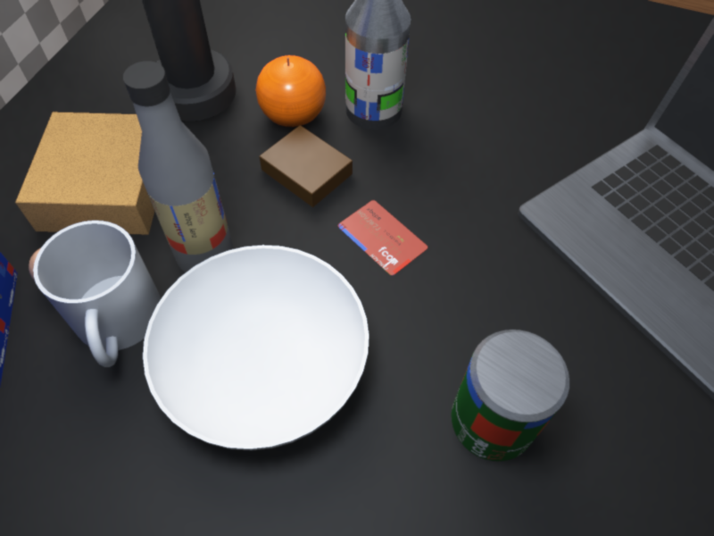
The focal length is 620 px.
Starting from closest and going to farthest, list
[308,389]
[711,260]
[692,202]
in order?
[308,389] < [711,260] < [692,202]

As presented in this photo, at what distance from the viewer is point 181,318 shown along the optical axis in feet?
1.89

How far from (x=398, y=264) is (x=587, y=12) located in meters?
0.51

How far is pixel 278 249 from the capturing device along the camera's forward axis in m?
0.59

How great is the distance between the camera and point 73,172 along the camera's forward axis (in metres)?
0.64

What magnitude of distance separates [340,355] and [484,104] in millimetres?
390

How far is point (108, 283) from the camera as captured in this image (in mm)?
623

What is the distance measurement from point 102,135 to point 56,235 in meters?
0.17

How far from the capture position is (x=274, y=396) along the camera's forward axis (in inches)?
22.11

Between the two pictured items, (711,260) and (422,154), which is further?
(422,154)

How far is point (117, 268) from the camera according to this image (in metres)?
0.62

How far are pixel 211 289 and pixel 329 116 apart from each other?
28.4 cm

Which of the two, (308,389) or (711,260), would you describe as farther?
(711,260)

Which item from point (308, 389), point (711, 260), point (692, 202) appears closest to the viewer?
point (308, 389)

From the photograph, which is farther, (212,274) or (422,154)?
(422,154)

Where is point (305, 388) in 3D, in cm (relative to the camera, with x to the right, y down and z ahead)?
(-4.7, 10.9, 56.5)

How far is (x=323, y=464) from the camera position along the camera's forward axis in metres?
0.53

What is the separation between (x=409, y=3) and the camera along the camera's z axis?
885mm

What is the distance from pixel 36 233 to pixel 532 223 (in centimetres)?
52.8

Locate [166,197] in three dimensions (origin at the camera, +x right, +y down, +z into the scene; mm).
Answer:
(-162, -60, 529)

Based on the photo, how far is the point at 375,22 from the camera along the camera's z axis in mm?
635

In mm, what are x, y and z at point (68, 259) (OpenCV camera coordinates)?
(-266, -8, 573)

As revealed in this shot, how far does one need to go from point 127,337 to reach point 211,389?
0.308ft
